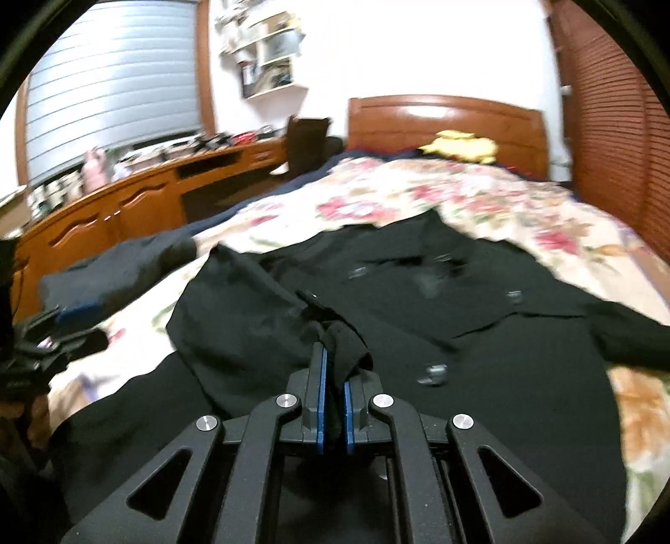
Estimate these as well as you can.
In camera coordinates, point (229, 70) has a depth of 1.65 meters.
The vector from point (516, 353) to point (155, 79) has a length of 2.35 meters.
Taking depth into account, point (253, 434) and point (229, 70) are 2.54 meters apart.
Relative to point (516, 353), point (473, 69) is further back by 0.97 meters.
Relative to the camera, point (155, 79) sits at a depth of 1.20 meters.
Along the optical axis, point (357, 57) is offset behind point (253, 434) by 1.41 meters.
